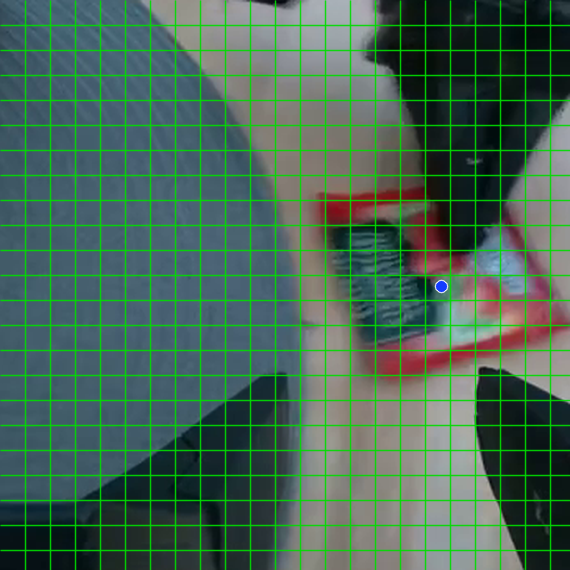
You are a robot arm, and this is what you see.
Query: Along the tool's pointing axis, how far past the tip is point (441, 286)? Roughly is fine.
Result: About 7 centimetres.
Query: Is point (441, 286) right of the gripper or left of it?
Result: My answer: right.
